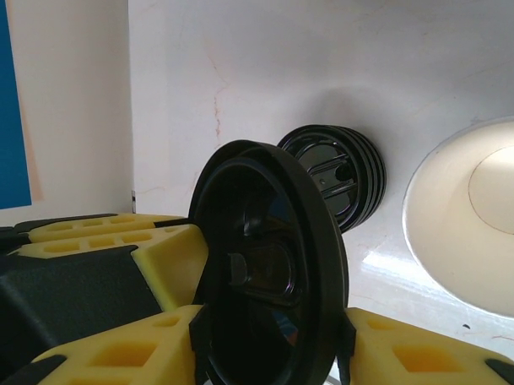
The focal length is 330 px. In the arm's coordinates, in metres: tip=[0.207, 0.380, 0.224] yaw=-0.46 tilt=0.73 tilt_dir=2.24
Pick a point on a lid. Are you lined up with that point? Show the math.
Lid: at (274, 286)
Spot straight below the gripper: (445, 210)
Error right in the picture ~ -0.020 m
Error up in the picture ~ -0.004 m
Picture right, in the arm's axes = (cos(yaw), sin(yaw)) = (cos(-0.46), sin(-0.46)) = (0.896, -0.444)
Picture up, in the arm's axes = (-sin(yaw), cos(yaw)) = (0.444, 0.896)
Move = error right * picture right + error up * picture up = -0.020 * (0.896, -0.444) + (-0.004) * (0.444, 0.896) = (-0.020, 0.005) m
Goal = tip + move = (0.207, 0.380) + (-0.020, 0.005) = (0.187, 0.385) m
Length of the move = sqrt((-0.020)**2 + 0.005**2) = 0.021 m
Lined up (within 0.02 m)? 0.021 >= 0.02, so no
